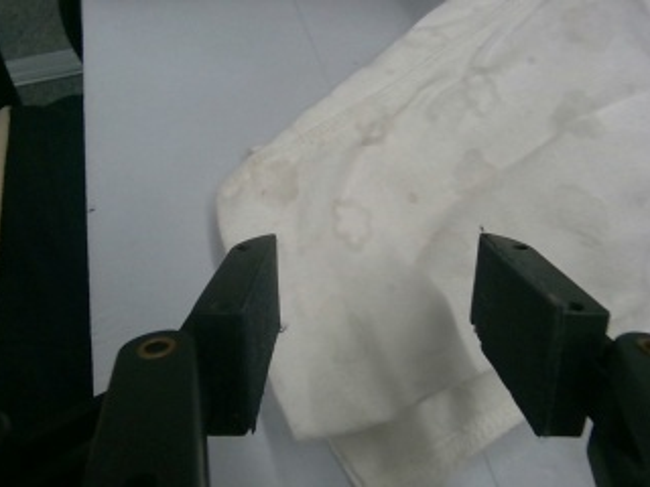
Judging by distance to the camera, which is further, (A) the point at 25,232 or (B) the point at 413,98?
(A) the point at 25,232

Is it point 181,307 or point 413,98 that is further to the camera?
point 413,98

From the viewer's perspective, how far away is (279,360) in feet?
0.467

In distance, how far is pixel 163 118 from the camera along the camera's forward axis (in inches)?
7.68

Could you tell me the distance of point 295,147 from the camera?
0.183 meters

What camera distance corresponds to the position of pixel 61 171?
0.917 ft

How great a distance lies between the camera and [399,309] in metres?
0.150

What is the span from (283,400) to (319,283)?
0.041 metres

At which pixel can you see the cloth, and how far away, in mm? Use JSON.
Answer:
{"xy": [535, 130], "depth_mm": 179}

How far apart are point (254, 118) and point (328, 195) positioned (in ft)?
0.177

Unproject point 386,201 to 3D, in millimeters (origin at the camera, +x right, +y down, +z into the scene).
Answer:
(24, -16, 169)

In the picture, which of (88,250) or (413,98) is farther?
(413,98)

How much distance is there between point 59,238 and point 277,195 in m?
0.158

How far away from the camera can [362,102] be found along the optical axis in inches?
7.43

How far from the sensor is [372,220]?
16.5cm

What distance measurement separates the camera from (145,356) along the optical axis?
65mm

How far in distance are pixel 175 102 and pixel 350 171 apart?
88mm

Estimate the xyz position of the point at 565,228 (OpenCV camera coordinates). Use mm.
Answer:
(90, -6, 162)
